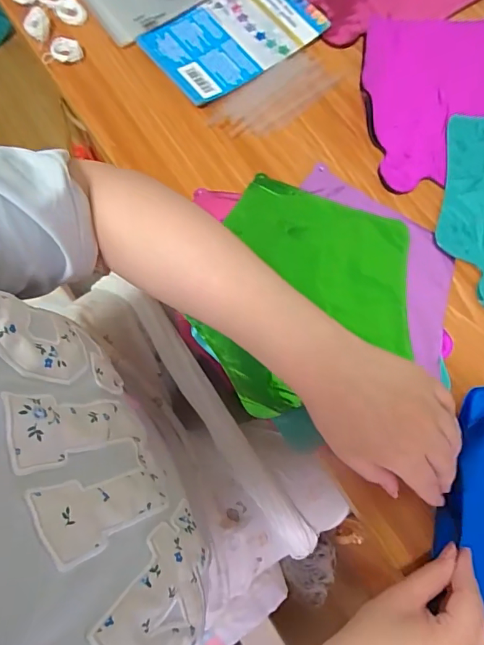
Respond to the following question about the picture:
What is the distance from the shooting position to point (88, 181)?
362mm

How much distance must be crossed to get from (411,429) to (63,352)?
0.805 ft

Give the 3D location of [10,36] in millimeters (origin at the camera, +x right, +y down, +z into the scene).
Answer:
(-755, -917, 1553)

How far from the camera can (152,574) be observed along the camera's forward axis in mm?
255

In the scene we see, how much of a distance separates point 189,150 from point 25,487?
15.21 inches

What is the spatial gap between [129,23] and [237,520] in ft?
1.964

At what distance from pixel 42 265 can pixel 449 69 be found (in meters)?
0.508

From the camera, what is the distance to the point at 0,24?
1540 mm

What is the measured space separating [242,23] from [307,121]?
15.9 cm

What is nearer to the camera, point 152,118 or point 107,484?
point 107,484

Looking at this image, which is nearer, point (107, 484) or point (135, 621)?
point (135, 621)

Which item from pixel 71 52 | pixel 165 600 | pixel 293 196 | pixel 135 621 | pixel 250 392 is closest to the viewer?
pixel 135 621

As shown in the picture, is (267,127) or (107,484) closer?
(107,484)

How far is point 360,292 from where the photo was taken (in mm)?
443

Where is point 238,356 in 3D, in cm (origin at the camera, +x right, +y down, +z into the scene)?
(-0.3, 3.4, 41.5)

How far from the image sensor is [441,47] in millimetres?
563

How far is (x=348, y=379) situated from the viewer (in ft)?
0.992

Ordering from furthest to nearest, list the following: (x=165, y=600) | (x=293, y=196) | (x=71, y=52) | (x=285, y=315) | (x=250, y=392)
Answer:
(x=71, y=52) → (x=293, y=196) → (x=250, y=392) → (x=285, y=315) → (x=165, y=600)

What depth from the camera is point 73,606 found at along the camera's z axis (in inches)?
8.05

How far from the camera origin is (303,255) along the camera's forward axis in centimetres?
45.6

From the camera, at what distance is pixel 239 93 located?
20.43 inches

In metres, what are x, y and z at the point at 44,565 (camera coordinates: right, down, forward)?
(-0.096, 0.119, 0.206)

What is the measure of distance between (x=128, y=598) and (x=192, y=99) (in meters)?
0.479
